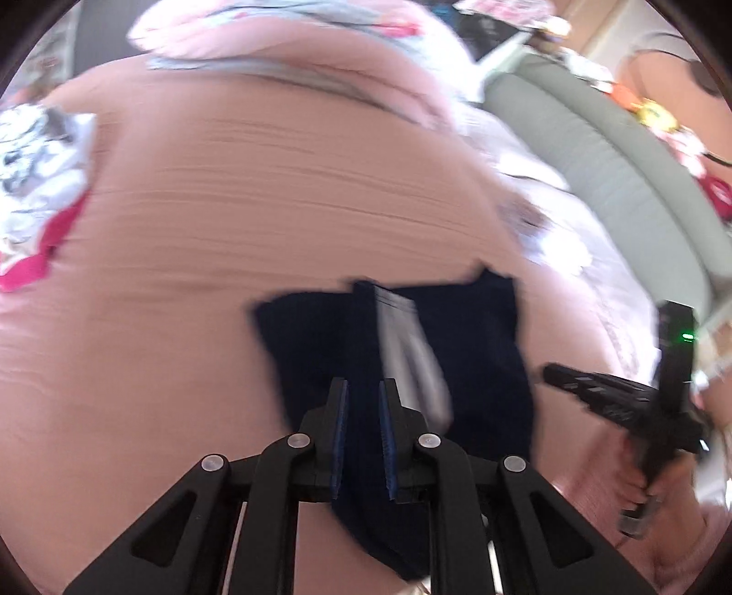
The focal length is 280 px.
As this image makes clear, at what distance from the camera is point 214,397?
0.159 m

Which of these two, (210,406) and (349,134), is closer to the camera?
(210,406)

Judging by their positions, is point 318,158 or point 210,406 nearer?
point 210,406

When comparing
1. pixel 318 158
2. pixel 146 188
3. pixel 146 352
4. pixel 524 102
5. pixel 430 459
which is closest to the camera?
pixel 430 459

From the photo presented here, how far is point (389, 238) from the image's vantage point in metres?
0.303

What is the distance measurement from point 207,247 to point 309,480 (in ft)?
0.700

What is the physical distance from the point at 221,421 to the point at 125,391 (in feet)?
0.237

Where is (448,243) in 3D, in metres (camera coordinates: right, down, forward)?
(0.111, -0.089, 0.345)

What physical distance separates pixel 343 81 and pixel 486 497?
2.569 ft

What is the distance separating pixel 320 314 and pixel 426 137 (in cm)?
59.1

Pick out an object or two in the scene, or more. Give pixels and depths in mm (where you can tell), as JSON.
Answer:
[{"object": "pink bedsheet", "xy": [229, 229], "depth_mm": 230}, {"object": "grey padded headboard", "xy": [618, 160]}]

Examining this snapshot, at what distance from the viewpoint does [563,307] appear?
15.83 inches

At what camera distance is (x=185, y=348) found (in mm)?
166

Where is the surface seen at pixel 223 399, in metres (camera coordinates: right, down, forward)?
(-0.089, 0.055, 0.160)

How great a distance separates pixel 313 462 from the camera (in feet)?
0.239

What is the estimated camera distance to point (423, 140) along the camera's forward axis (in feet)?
1.807

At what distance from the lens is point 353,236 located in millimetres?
284

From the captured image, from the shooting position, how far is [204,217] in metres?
0.227
